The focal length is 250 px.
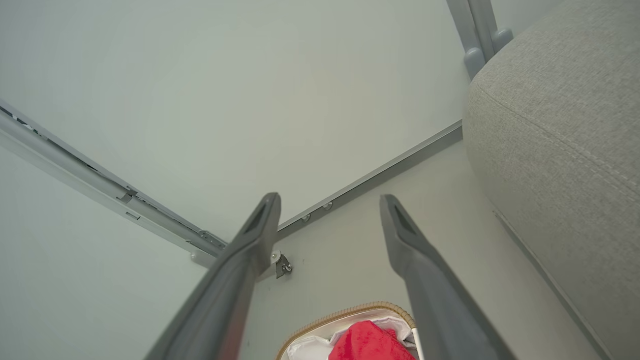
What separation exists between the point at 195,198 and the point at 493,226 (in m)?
0.810

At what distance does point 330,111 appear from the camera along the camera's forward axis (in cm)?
63.0

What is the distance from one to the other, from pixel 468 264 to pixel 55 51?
0.979 metres

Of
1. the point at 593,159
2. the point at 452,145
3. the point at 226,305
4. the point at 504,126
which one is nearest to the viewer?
the point at 226,305

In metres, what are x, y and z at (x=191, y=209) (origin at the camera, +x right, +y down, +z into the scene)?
(-0.424, 0.097, 0.821)

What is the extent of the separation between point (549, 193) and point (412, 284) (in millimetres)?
237

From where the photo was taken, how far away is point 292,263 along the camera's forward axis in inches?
32.75

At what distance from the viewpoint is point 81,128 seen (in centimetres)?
62.2

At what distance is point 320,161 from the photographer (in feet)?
2.375

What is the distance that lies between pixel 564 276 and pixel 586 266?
7.5 centimetres

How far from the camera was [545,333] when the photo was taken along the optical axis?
0.362 metres

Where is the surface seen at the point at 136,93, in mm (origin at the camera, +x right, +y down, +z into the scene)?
(-434, -204, 579)

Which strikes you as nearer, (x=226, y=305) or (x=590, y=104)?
(x=226, y=305)

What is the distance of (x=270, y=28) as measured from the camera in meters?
0.514

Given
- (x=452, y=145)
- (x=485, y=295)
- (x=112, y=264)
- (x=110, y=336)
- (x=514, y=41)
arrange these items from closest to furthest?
(x=514, y=41), (x=485, y=295), (x=110, y=336), (x=112, y=264), (x=452, y=145)

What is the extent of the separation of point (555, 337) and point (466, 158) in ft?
1.397

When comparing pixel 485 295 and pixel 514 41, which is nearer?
pixel 514 41

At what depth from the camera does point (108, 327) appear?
1.710 feet

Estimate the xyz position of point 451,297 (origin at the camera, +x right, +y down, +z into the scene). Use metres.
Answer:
(0.035, 0.031, 0.064)

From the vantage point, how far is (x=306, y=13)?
50.1 centimetres

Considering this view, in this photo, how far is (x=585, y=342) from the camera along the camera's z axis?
1.075 feet

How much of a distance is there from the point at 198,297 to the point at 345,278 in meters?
0.649

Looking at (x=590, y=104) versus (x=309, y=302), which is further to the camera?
(x=309, y=302)
